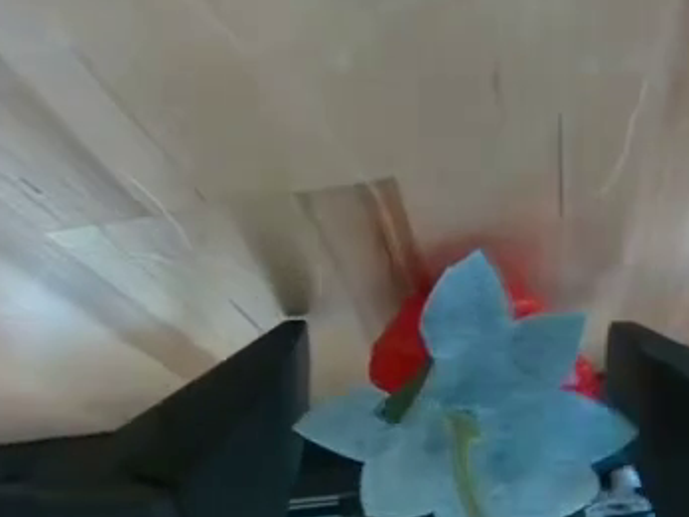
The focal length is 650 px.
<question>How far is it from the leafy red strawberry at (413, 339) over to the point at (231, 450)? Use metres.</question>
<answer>0.032 m</answer>
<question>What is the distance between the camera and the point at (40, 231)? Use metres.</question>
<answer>0.083 m</answer>
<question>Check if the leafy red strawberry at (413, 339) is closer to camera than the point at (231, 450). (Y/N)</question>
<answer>N</answer>
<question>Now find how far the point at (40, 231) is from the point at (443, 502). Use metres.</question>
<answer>0.063 m</answer>
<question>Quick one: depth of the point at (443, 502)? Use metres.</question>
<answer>0.088 m</answer>
